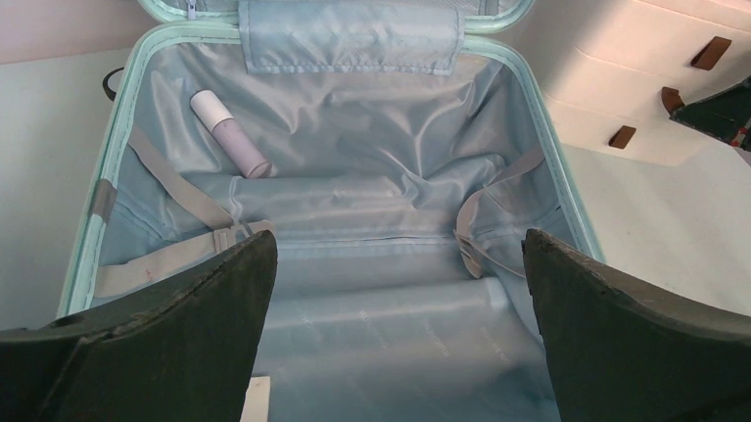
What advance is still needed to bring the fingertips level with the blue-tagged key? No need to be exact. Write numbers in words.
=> No blue-tagged key visible
